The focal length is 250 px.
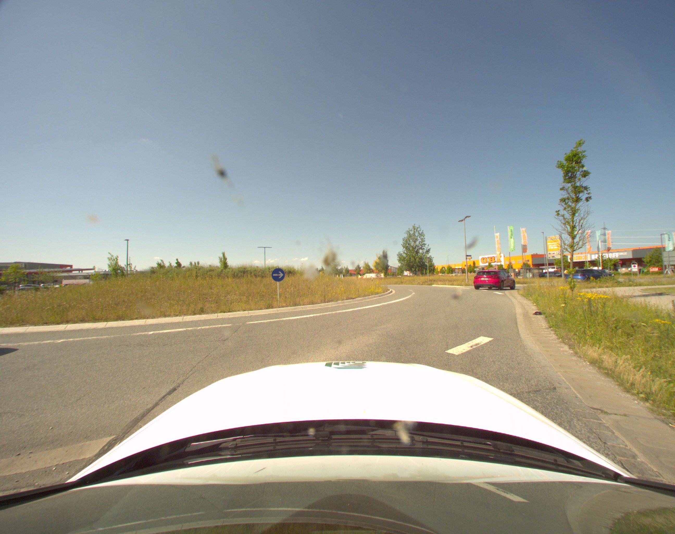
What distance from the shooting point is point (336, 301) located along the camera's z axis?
11195 mm

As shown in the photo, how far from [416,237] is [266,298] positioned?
1673 inches

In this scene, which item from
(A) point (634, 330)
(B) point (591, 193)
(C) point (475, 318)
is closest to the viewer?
(A) point (634, 330)

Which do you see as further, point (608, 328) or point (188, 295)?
point (188, 295)

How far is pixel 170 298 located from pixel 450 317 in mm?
11255

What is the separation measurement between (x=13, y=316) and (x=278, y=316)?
338 inches

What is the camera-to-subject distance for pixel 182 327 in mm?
7048

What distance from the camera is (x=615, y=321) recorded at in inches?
236

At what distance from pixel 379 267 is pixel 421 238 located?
1730 cm

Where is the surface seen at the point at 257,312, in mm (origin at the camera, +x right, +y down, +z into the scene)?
(-3019, 1658, 8978)

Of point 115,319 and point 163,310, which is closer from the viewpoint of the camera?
point 115,319

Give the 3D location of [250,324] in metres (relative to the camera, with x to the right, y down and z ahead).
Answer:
(-2.59, 1.65, 7.17)

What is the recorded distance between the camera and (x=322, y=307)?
10093 millimetres

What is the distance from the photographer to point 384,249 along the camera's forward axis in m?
57.7

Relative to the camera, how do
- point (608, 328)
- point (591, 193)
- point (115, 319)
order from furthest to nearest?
point (591, 193) > point (115, 319) > point (608, 328)

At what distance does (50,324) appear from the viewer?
25.4 feet

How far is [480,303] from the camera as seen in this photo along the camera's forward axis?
10331mm

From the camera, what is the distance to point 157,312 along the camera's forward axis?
937 cm

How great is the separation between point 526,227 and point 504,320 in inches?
1870

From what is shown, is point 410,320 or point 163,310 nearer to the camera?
point 410,320

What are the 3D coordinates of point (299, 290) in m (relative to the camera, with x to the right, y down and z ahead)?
(-2.29, 1.31, 13.55)

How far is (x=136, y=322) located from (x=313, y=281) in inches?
410

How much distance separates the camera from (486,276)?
17391 mm
